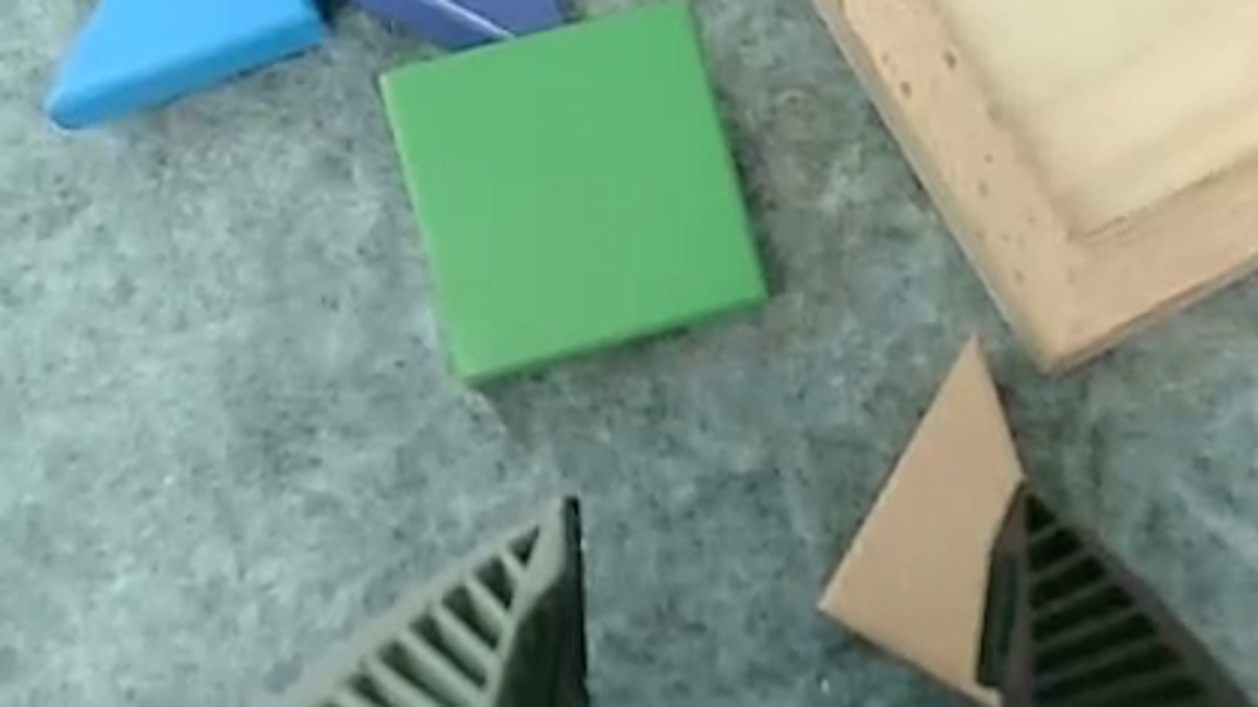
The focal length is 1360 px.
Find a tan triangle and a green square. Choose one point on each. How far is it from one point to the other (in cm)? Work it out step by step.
Tan triangle: pixel (907, 582), depth ≈ 13.3 cm
Green square: pixel (567, 160), depth ≈ 13.1 cm
Difference across the image ≈ 5.2 cm
Depth difference = 13.3 - 13.1 = 0.2 cm
Total distance = √(difference across the image² + depth difference²) = √(5.2² + 0.2²) = 5.2 cm
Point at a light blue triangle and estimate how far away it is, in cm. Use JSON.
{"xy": [200, 10], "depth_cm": 14.7}
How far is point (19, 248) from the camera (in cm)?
14.9
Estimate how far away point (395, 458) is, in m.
0.144
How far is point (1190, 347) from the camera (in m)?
0.141
